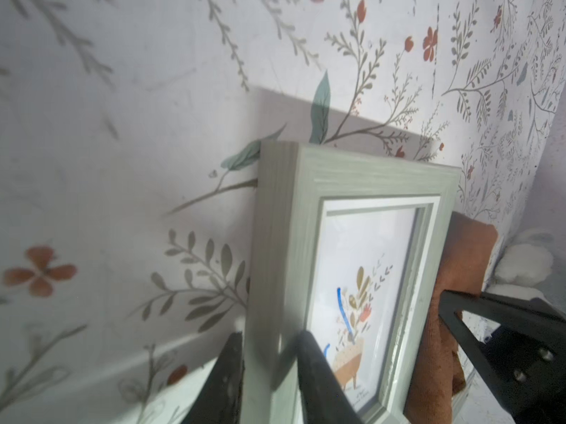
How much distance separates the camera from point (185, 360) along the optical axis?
0.086 metres

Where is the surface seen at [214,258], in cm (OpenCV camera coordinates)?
(-2.4, 1.5, 8.3)

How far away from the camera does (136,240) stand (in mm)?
67

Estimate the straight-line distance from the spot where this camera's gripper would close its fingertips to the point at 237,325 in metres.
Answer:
0.017

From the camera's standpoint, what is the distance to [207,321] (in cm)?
8.7

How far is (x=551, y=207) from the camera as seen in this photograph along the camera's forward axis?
0.427m

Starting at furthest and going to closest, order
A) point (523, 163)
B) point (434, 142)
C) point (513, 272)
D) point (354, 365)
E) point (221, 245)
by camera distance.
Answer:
1. point (513, 272)
2. point (523, 163)
3. point (434, 142)
4. point (354, 365)
5. point (221, 245)

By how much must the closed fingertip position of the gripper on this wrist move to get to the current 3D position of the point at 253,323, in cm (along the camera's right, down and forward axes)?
(-0.9, -0.9, -0.3)

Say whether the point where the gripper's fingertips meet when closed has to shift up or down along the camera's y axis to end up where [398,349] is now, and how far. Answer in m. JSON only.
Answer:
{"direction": "down", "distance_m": 0.039}

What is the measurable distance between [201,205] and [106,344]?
0.047 m

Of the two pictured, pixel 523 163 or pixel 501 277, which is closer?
pixel 523 163

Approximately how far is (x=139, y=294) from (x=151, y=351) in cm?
2.0

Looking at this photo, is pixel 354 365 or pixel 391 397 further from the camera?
pixel 391 397

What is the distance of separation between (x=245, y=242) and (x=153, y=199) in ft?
0.114

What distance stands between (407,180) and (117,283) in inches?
4.91

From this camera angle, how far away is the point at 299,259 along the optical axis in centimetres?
8.2

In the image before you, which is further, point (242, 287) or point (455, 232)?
point (455, 232)

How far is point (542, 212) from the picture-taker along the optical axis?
0.435 metres

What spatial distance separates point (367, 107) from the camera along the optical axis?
0.115 m

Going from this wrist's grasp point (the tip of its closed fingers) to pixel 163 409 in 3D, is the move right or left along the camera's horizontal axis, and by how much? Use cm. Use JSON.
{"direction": "left", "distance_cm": 4.0}

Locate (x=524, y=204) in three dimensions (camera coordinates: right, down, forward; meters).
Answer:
(0.423, -0.012, 0.429)

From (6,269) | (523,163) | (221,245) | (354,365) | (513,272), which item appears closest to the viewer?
(6,269)

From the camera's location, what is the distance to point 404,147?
0.145 m

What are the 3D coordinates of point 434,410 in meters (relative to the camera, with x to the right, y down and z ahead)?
(0.113, 0.139, 0.182)

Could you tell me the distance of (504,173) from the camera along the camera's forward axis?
0.302 m

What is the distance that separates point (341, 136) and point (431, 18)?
0.297 ft

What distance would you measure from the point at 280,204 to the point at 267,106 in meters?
0.033
